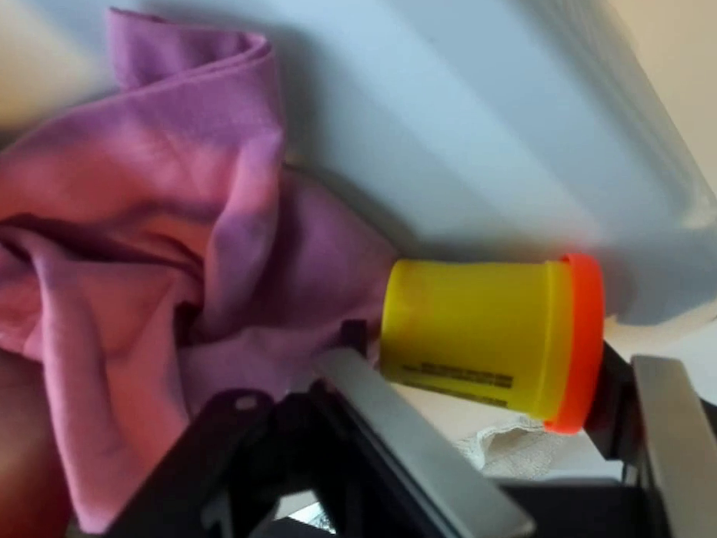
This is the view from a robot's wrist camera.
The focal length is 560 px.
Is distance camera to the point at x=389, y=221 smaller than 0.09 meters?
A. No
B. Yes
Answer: A
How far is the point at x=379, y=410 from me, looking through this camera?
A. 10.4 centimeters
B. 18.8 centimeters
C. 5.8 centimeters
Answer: A
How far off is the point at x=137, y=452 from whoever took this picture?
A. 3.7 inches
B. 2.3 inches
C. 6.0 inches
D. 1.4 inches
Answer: C
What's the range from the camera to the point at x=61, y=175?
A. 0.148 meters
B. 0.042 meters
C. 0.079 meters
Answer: A
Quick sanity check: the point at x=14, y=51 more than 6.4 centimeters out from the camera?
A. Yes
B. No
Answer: A
